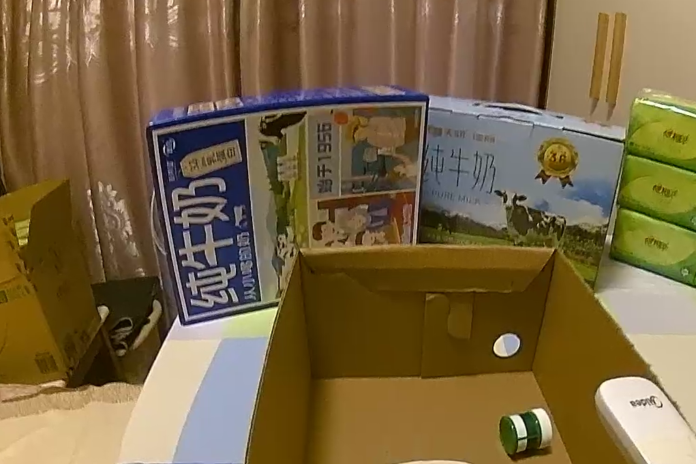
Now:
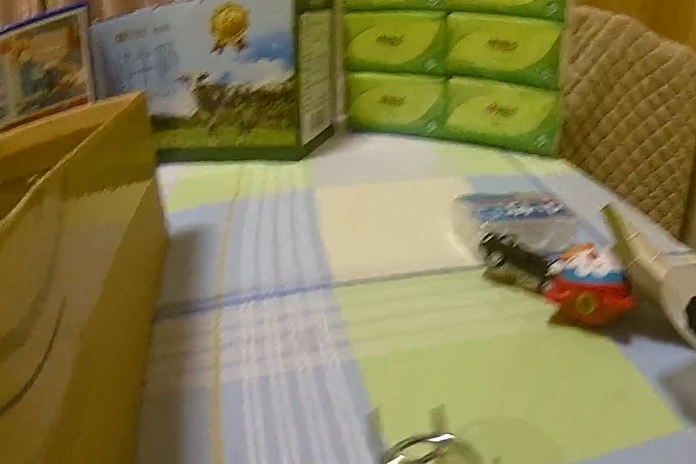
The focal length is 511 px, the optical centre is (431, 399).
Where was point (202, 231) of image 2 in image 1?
hidden
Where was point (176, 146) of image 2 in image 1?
hidden
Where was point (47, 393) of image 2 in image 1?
out of view
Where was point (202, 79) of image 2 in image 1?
[519, 200]
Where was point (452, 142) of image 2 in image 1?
out of view
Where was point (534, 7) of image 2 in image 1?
out of view
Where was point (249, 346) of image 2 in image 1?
out of view
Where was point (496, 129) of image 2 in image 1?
out of view
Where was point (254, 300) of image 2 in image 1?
hidden
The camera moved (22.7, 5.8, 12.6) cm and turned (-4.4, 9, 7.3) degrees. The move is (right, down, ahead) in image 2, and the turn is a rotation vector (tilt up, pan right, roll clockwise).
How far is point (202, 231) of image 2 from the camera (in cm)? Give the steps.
Match in image 1: hidden, so can't triangulate
Depth by eye ≈ 37.4 cm
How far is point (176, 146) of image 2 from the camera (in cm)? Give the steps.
Match in image 1: hidden, so can't triangulate
Depth by eye ≈ 48.4 cm
